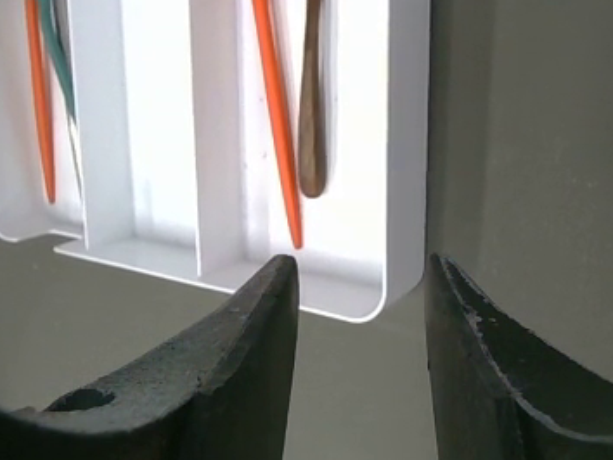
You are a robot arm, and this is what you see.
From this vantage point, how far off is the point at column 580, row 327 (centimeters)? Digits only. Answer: 26.6
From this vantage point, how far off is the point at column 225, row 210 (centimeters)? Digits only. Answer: 33.9
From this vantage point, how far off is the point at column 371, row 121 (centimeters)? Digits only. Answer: 29.6
